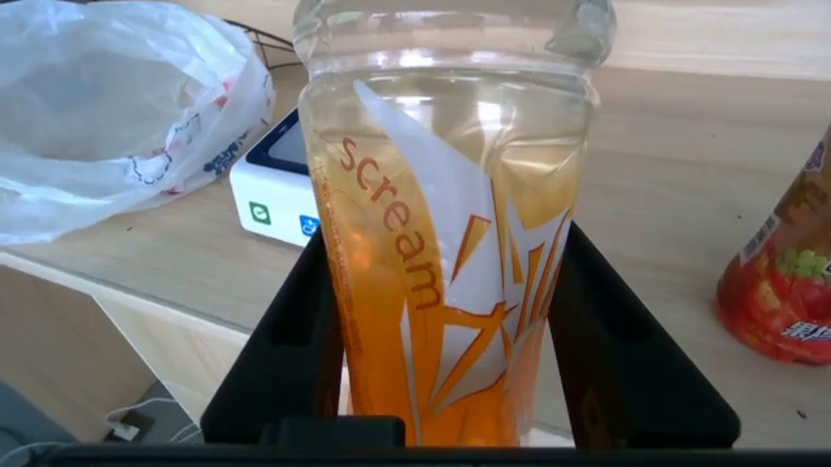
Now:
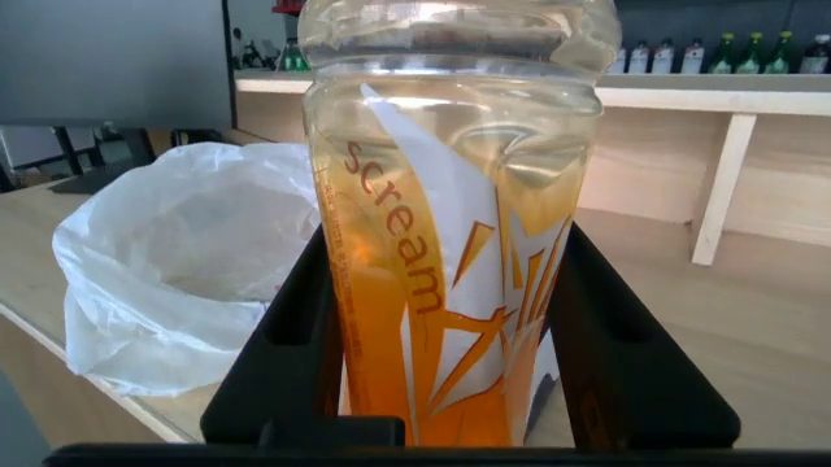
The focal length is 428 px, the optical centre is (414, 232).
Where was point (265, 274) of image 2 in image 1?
[140, 141]
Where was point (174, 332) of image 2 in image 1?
[38, 188]
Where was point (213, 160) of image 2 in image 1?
[48, 20]
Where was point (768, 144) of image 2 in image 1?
out of view
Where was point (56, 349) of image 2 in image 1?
out of view
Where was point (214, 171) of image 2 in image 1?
[54, 35]
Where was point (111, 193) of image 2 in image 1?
out of view
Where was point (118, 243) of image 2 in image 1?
out of view
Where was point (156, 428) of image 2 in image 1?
[41, 273]
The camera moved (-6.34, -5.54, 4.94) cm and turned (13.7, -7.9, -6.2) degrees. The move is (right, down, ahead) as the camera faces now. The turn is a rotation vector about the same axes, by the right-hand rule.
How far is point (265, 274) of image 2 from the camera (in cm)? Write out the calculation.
Match in image 1: (140, 141)
Lens distortion: small
Corrected for the turn = (140, 141) rotated by (-13.7, 7.9, 6.2) degrees = (228, 224)
Parallax in y = 224 - 274 = -50 px
Pixels from centre = 224 - 232 = -8 px
Depth = (focal length * move down - pixels from centre * move ahead) / parallax = (428 * (-5.54) - (-8) * 4.94) / (-50) = (-2371.12 - (-39.52)) / (-50) = -2331.6 / (-50) = 46.6 cm
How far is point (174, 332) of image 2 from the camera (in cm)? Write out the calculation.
Match in image 1: (38, 188)
Lens distortion: small
Corrected for the turn = (38, 188) rotated by (-13.7, 7.9, 6.2) degrees = (134, 257)
Parallax in y = 257 - 332 = -75 px
Pixels from centre = 257 - 232 = 25 px
Depth = (focal length * move down - pixels from centre * move ahead) / parallax = (428 * (-5.54) - 25 * 4.94) / (-75) = (-2371.12 - 123.5) / (-75) = -2494.62 / (-75) = 33.3 cm
